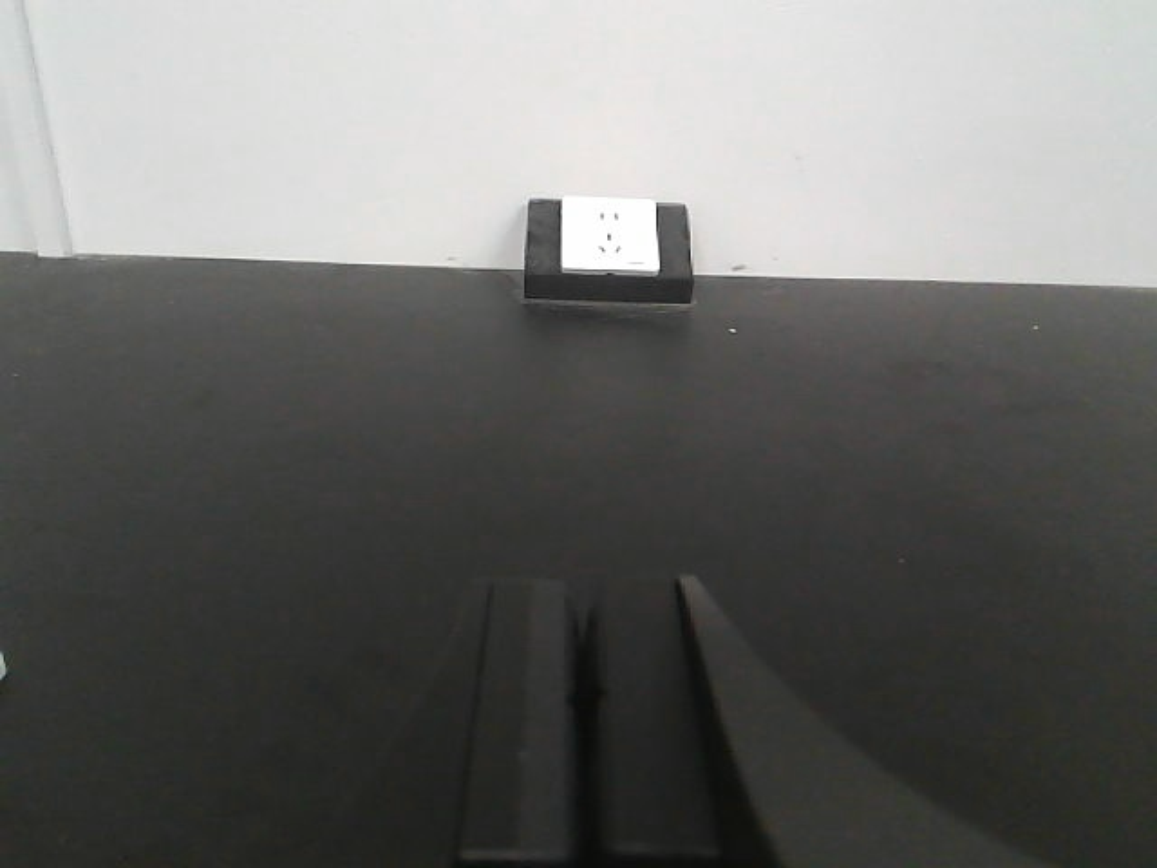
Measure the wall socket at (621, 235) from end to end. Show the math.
Real span ≈ 8.6 cm
Edges: (561, 235), (657, 235)
Span in the image = 657 - 561 = 96 px
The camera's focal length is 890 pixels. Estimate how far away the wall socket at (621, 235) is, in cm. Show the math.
Distance from the camera = focal length * real span / span in the image = 890 * 8.6 / 96 = 79.7 cm
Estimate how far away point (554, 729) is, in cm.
8.3
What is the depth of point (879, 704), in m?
0.354
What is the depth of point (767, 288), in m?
0.833
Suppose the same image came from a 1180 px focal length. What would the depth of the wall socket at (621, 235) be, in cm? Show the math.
Distance from the camera = focal length * real span / span in the image = 1180 * 8.6 / 96 = 105.7 cm
